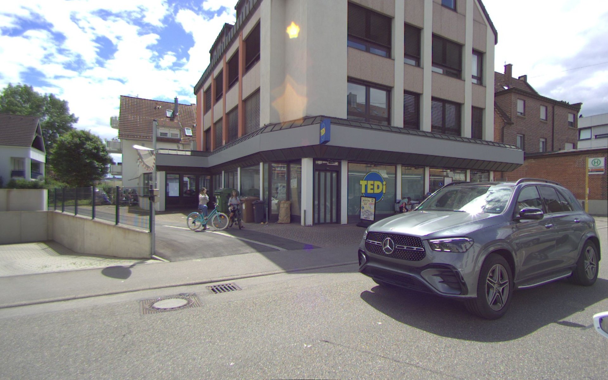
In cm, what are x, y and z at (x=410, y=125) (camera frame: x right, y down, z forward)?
(509, -311, 1517)

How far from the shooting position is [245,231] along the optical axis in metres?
10.2

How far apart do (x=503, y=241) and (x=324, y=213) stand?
342 inches

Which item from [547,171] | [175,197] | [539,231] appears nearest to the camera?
[539,231]

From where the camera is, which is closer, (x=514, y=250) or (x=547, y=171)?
(x=514, y=250)

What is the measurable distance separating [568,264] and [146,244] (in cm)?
858

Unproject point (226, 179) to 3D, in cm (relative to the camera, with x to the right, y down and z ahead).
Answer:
(-472, -74, 1850)

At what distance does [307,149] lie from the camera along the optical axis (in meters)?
11.6

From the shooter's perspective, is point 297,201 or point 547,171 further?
point 547,171

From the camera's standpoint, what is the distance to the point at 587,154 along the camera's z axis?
69.4 ft

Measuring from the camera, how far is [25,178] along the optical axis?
38.6 meters

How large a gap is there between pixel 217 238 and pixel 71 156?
4133 centimetres

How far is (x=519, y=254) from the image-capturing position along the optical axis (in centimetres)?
426

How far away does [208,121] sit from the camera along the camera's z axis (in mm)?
22565

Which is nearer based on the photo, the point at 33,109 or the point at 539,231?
the point at 539,231

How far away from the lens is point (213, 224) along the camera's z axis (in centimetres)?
1091

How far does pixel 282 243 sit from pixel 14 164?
2016 inches

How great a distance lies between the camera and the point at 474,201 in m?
6.64

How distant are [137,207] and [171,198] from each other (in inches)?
130

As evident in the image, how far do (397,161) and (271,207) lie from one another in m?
6.02

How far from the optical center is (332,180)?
12.7 m

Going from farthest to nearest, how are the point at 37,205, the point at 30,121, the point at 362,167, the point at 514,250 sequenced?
1. the point at 30,121
2. the point at 37,205
3. the point at 362,167
4. the point at 514,250

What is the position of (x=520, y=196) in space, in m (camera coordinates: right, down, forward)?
(3.90, 0.07, 5.67)
